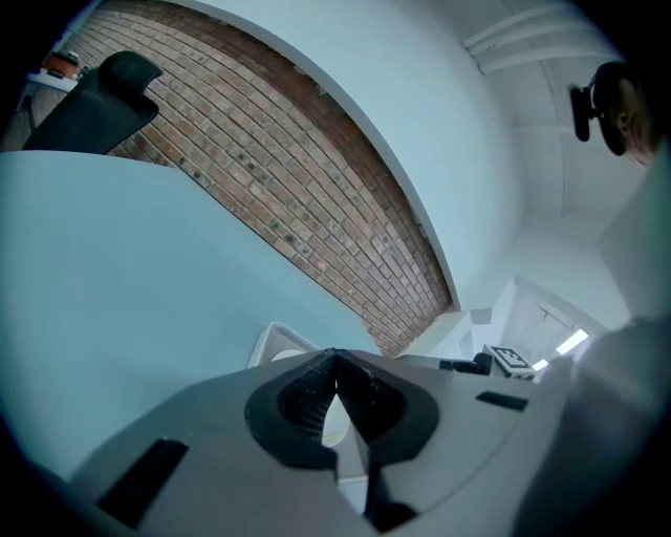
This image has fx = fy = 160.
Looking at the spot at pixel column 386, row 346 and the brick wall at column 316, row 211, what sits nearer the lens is the brick wall at column 316, row 211.
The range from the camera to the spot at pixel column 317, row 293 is 30 in.
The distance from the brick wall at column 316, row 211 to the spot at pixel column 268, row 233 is 10 in.
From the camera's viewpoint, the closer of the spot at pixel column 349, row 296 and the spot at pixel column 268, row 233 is the spot at pixel column 268, row 233.
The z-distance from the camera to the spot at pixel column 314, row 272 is 34 in.
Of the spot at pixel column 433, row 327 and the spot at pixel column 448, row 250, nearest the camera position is the spot at pixel column 448, row 250.
